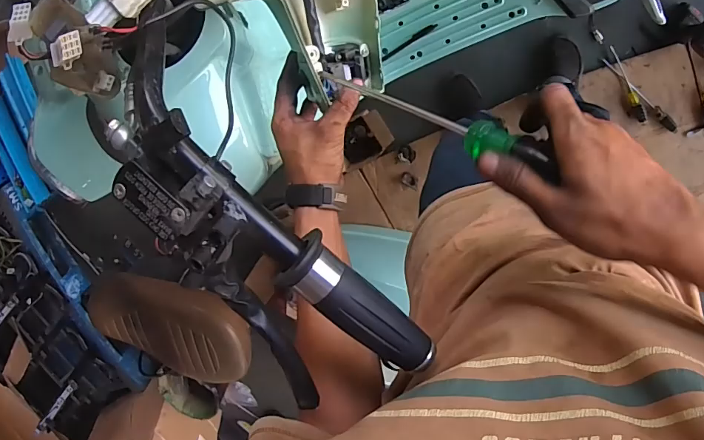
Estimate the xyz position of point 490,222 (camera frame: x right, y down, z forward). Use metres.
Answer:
(0.136, 0.002, 0.435)

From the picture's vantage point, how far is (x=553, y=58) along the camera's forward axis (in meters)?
1.088

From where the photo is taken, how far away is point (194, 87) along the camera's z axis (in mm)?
387

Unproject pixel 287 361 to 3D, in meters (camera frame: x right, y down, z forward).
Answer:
(-0.051, 0.104, 0.330)

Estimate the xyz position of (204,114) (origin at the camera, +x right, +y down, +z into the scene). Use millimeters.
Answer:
(-139, -97, 400)

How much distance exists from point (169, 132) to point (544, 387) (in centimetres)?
26.1

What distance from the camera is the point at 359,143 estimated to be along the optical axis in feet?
4.381

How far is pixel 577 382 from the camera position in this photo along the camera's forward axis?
22.1cm

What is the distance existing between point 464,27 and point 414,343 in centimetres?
71.8

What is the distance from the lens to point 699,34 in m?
0.823

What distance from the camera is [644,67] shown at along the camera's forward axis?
105.3 centimetres

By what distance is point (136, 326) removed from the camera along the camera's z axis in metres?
1.291

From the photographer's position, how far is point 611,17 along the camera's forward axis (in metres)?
1.012

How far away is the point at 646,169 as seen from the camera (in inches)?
8.82
